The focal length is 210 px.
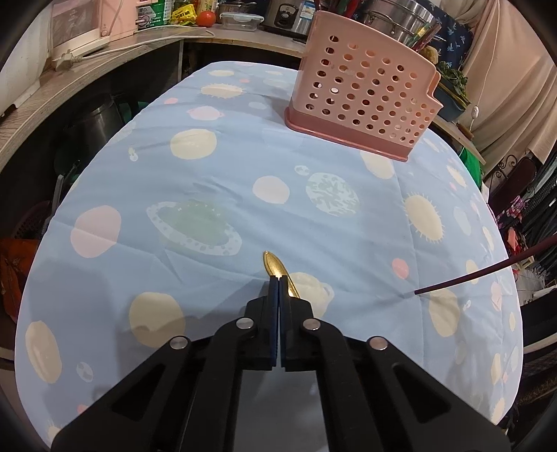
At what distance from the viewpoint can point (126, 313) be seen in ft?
0.310

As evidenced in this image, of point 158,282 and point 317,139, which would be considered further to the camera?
point 317,139

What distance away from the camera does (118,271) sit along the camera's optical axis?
0.347 feet

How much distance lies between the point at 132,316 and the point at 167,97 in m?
0.270

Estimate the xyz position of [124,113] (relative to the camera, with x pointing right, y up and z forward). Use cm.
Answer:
(-39.5, 28.6, 38.3)

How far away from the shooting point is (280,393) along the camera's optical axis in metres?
0.092

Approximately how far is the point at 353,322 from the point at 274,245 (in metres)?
0.076

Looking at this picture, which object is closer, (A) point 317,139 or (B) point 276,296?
(B) point 276,296

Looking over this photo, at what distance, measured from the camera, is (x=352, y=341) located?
0.069 m

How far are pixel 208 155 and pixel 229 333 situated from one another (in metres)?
0.154

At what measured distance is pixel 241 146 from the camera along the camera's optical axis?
0.627 ft

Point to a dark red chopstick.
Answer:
[486, 271]

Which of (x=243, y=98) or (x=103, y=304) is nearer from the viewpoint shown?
(x=103, y=304)

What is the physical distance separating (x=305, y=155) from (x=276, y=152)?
0.099 ft

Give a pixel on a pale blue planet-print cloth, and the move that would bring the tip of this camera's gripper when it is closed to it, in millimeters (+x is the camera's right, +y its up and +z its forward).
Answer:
(223,167), offset (-47, 84, 41)

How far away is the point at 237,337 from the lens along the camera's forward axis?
66mm

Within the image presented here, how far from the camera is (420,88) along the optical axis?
0.540 ft

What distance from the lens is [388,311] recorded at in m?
0.135

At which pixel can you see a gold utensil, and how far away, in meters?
(277,268), 0.134 meters

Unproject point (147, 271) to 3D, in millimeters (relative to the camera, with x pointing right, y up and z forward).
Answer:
(-81, -28, 112)
